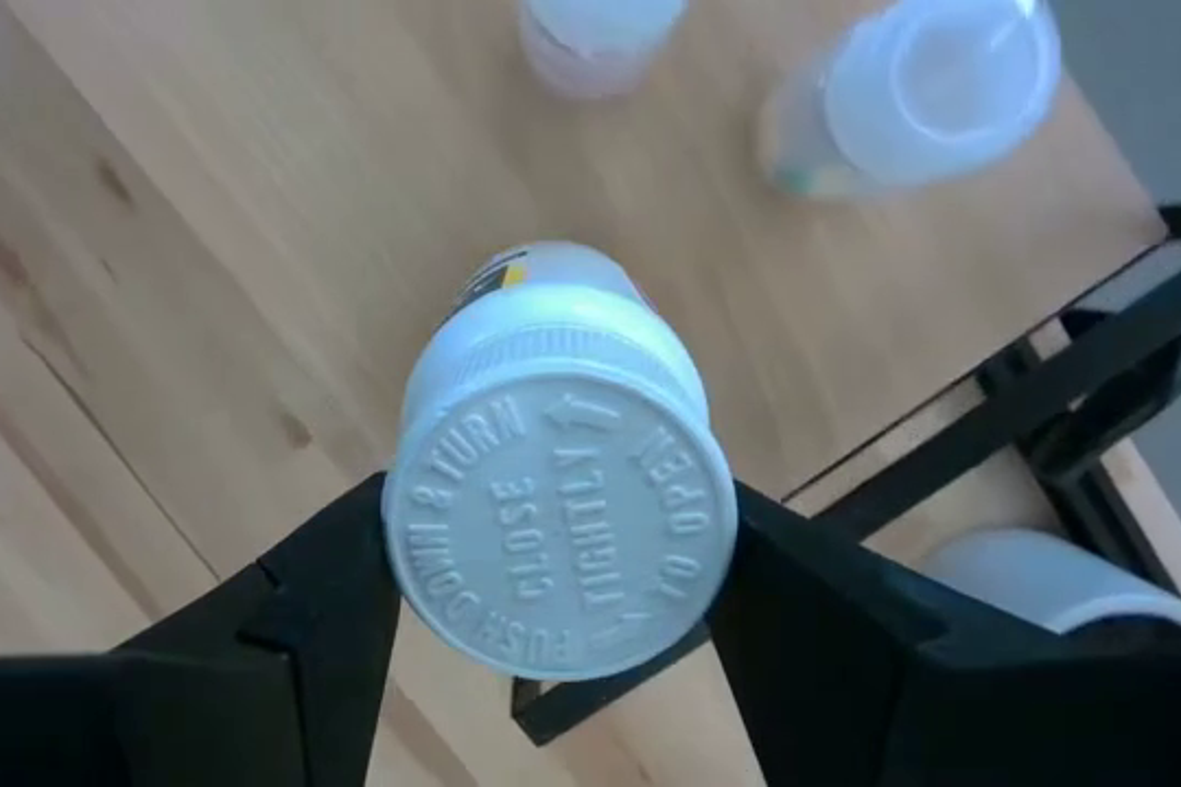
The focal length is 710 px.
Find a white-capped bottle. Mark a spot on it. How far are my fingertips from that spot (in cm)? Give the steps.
Where the fingertips would meet: pixel (565, 506), depth ≈ 10.9 cm
White-capped bottle: pixel (926, 95), depth ≈ 13.0 cm
Ahead = object depth − fingertip depth = 13.0 − 10.9 = 2.1 cm
Right of the fingertips ≈ 6.9 cm
Down from the fingertips ≈ -7.2 cm
Distance = √(ahead² + right² + down²) = √(2.1² + 6.9² + (-7.2)²) = 10.2 cm
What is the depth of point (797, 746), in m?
0.077
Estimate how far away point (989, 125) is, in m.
0.125
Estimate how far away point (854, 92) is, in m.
0.139
